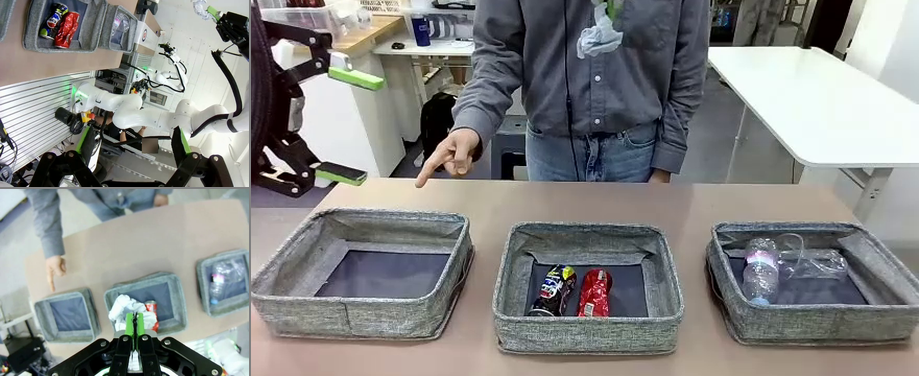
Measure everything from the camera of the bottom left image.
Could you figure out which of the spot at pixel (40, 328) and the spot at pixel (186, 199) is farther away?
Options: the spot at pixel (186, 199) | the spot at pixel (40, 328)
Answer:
the spot at pixel (186, 199)
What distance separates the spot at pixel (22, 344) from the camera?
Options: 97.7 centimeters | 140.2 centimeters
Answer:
140.2 centimeters
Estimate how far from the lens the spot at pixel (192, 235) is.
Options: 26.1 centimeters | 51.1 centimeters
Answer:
51.1 centimeters
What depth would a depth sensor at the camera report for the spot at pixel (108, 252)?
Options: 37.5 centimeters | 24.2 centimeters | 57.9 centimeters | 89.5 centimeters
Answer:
57.9 centimeters
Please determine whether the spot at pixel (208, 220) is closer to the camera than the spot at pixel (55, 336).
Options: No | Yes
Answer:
Yes
